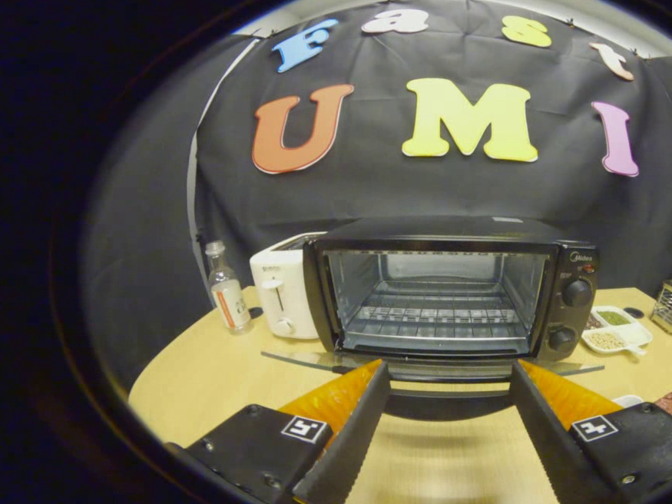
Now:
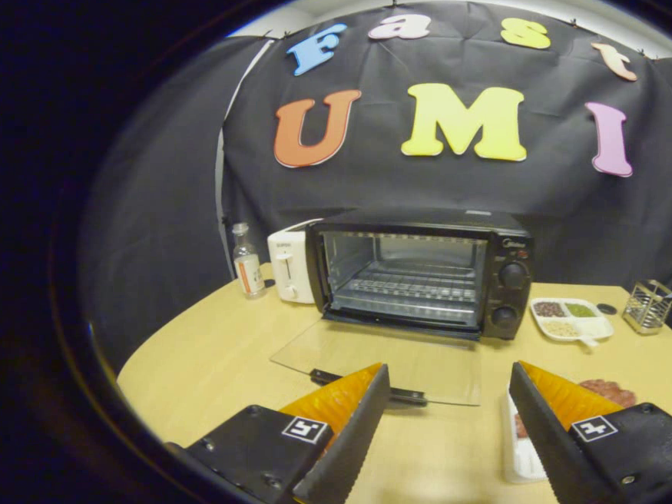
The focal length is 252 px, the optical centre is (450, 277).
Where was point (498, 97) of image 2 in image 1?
[505, 94]
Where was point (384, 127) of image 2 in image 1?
[380, 126]
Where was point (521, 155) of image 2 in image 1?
[533, 156]
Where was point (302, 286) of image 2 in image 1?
[301, 319]
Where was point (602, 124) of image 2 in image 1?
[608, 124]
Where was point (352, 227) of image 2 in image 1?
[365, 244]
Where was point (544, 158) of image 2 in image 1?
[555, 159]
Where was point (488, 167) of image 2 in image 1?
[497, 169]
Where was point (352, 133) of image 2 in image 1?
[344, 132]
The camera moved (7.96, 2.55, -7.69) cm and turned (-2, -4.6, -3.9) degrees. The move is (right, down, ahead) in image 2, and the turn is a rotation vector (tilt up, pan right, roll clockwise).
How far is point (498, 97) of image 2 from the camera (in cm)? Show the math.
Same point in image 1: (505, 94)
Lens distortion: too large to triangulate
Depth by eye: about 52.8 cm
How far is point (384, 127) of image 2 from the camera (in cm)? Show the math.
Same point in image 1: (380, 126)
Lens distortion: too large to triangulate
Depth by eye: about 55.9 cm
